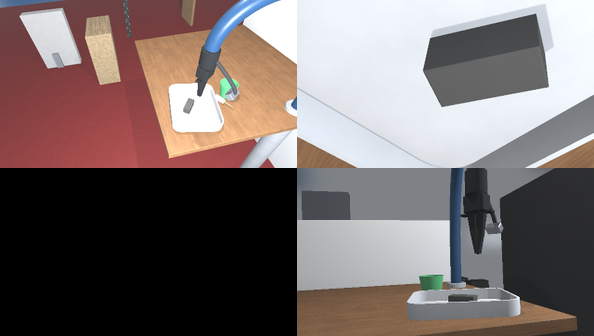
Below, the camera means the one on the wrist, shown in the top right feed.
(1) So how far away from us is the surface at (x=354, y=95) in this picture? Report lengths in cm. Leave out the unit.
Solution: 30.0
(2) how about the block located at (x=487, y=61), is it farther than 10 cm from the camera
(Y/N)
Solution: Y
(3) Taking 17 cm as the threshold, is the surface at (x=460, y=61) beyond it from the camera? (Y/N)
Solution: Y
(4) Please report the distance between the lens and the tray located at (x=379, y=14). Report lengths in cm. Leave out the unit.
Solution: 24.9
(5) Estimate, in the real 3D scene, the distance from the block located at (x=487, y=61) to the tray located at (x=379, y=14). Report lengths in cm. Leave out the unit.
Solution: 7.6
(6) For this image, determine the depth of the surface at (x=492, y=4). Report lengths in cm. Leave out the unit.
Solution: 23.5
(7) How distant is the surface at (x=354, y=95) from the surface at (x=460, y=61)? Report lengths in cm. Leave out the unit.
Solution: 10.9
